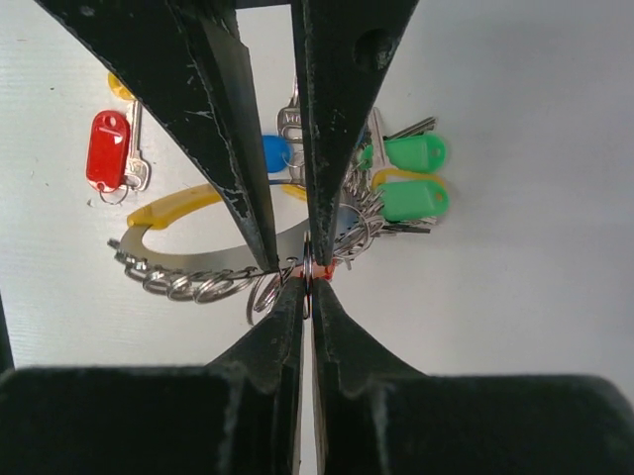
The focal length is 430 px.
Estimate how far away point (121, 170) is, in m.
0.253
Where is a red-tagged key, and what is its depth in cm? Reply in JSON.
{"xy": [109, 129], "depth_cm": 24.6}
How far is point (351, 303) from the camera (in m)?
0.279
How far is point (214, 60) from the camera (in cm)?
8.0
